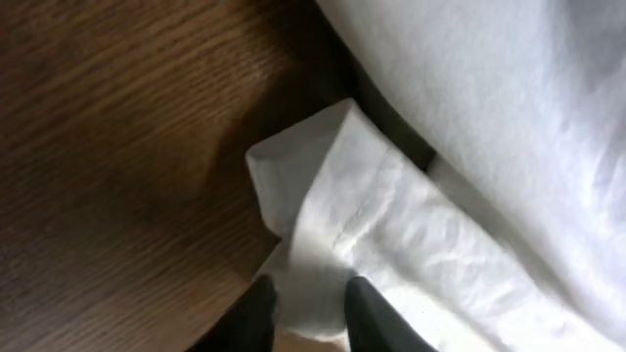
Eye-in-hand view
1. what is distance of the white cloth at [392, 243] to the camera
Approximately 9.5 cm.
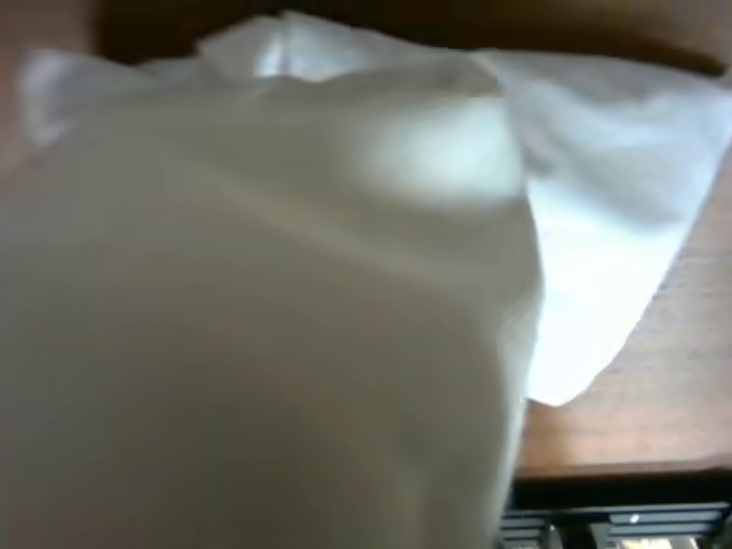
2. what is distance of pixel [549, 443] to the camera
Approximately 31.9 cm.
